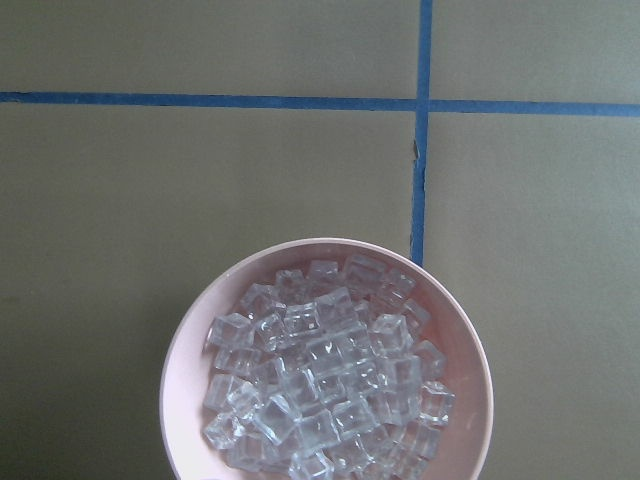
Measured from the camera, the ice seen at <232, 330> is 0.33 meters away.
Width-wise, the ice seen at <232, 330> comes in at 0.03 meters.
